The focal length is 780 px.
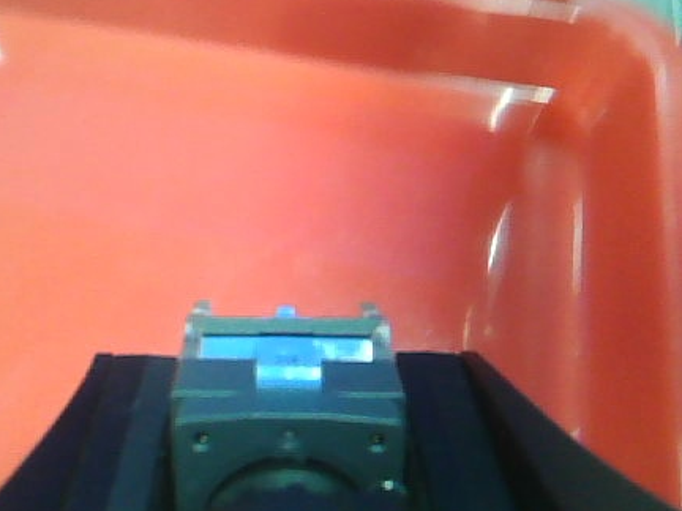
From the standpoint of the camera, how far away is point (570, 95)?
24.3 centimetres

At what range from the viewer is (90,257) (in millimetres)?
214

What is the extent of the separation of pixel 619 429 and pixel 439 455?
10.7 cm

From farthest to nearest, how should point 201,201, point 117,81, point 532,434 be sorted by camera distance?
point 117,81 → point 201,201 → point 532,434

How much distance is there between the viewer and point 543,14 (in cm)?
22.9

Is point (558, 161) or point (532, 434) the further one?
point (558, 161)

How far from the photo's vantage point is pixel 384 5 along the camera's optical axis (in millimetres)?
234

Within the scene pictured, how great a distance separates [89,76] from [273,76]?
0.060 metres

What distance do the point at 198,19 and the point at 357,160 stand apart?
0.072 metres

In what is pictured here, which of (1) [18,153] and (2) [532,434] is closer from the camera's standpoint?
(2) [532,434]

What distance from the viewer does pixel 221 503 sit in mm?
96

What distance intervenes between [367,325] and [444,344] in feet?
0.313

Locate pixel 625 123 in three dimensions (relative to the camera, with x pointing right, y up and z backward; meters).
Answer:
(0.082, 0.038, -0.229)

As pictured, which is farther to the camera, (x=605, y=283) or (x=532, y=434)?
(x=605, y=283)

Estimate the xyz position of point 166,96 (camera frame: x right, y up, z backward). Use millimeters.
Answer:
(-56, 51, -244)

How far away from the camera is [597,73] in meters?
0.235

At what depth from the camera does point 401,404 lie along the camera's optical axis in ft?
0.327

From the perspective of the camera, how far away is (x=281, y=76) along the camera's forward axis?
0.819ft

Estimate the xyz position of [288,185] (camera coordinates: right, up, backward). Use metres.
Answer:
(-0.016, 0.021, -0.229)

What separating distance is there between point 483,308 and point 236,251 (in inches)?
2.72

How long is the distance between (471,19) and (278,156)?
0.232 ft

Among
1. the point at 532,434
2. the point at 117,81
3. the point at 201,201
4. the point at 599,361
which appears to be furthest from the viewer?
the point at 117,81

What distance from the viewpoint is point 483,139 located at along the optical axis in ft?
0.789
